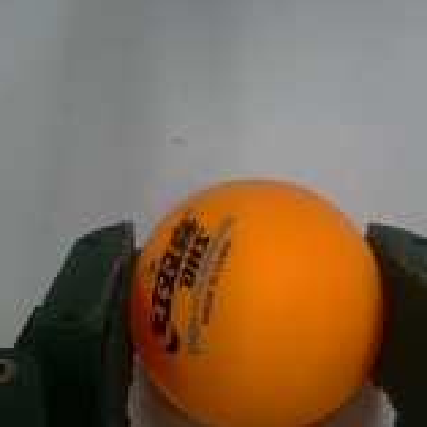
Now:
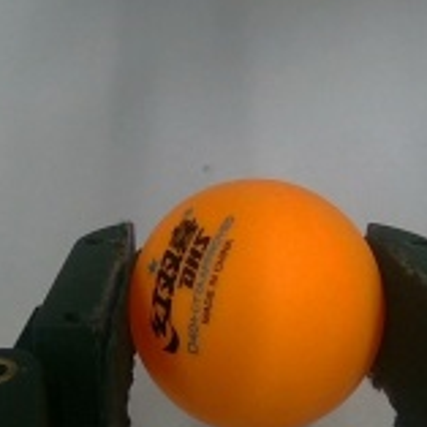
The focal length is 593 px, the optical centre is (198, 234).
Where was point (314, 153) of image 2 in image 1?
[312, 124]
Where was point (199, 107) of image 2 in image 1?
[170, 65]
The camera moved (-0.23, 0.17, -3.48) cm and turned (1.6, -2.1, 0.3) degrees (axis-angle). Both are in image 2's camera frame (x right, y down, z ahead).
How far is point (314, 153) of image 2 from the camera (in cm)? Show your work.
Match in image 1: (312, 124)
Lens distortion: small
Without the rotation = (312, 124) rotated by (-1.6, 2.1, -0.3) degrees = (334, 140)
Shift in x = 334 - 314 = 20 px
Pixels from centre = 334 - 198 = 136 px
Depth = (focal length · move right - pixels from centre · move ahead) / shift = (593 · (-0.23) - 136 · (-3.48)) / 20 = (-136.39 - (-473.28)) / 20 = 336.89 / 20 = 16.8 cm
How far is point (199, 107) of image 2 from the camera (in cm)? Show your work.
Match in image 1: (170, 65)
Lens distortion: small
Without the rotation = (170, 65) rotated by (-1.6, 2.1, -0.3) degrees = (191, 83)
Shift in y = 83 - 107 = -24 px
Pixels from centre = 83 - 234 = -151 px
Depth = (focal length · move down - pixels from centre · move ahead) / shift = (593 · 0.17 - (-151) · (-3.48)) / (-24) = (100.81 - 525.48) / (-24) = -424.67 / (-24) = 17.7 cm
